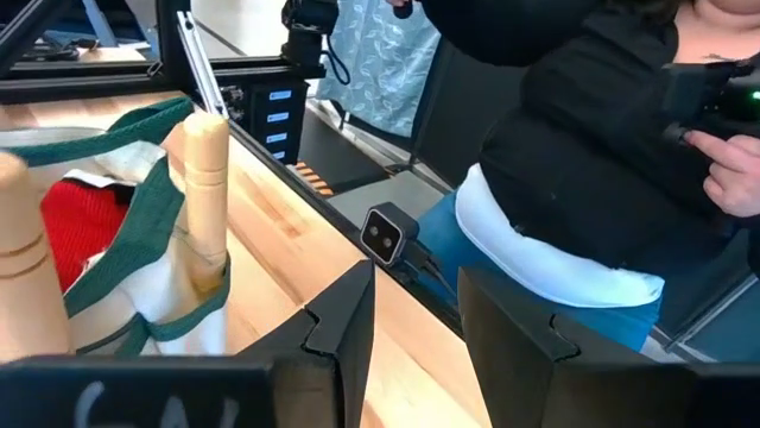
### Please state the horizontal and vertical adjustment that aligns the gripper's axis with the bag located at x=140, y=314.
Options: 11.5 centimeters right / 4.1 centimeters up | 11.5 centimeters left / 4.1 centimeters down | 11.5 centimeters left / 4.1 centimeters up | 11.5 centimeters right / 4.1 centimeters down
11.5 centimeters left / 4.1 centimeters down

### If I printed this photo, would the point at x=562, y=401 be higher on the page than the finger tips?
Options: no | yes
no

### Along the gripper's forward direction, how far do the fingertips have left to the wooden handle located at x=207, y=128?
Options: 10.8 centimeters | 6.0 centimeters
6.0 centimeters

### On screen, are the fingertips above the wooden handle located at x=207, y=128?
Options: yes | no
no

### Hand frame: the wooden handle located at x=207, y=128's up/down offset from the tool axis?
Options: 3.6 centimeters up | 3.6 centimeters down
3.6 centimeters up

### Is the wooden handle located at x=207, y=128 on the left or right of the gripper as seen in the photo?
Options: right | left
left

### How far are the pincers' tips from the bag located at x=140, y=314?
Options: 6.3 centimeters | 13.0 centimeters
13.0 centimeters

